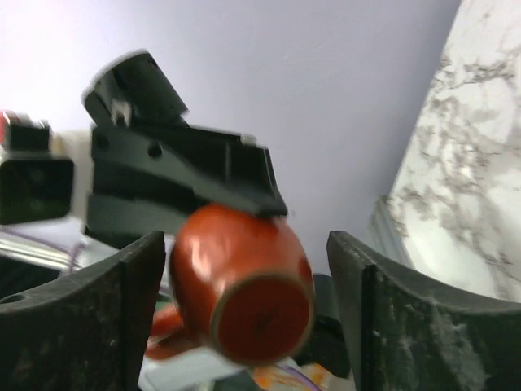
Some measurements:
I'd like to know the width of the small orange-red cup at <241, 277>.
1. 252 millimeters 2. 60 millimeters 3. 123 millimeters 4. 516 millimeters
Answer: 2.
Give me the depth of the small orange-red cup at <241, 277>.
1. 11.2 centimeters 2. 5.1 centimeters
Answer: 1.
